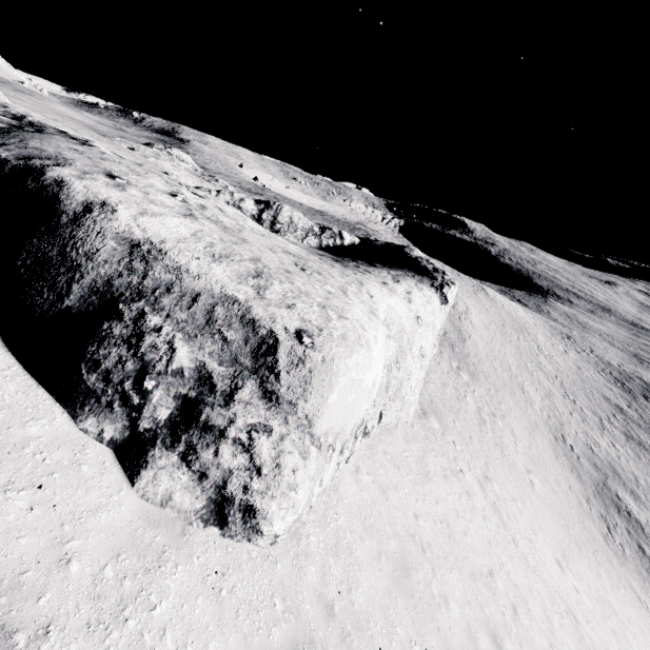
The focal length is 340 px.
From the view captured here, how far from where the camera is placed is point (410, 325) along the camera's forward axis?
15.4 metres

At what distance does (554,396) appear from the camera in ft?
131

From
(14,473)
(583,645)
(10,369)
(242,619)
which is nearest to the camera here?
(14,473)

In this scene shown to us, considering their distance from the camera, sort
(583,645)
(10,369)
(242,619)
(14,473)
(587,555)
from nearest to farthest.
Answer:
(14,473) < (242,619) < (10,369) < (583,645) < (587,555)

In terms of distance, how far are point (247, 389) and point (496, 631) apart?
29.6 feet

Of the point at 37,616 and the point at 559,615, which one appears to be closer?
the point at 37,616

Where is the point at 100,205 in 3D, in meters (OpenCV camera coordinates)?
(-4.46, -2.36, 6.73)

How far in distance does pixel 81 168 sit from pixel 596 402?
2249 inches

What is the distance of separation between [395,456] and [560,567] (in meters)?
12.6

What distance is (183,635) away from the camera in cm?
405

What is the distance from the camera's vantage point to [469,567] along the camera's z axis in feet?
33.3

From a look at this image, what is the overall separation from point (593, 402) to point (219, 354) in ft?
176

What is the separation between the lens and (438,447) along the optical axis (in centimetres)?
1750

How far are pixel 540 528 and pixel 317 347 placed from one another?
21071mm

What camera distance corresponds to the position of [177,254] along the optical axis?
685 centimetres

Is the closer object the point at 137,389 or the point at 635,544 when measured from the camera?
the point at 137,389

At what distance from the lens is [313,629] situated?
17.0 feet

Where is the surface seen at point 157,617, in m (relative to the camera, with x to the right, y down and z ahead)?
(-2.02, 3.53, 4.02)

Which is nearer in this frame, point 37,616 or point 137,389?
point 37,616

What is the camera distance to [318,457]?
22.6ft

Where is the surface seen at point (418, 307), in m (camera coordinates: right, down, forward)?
(4.59, -0.87, 16.49)

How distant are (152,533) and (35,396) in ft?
9.18

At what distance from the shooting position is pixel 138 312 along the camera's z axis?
6.17 m
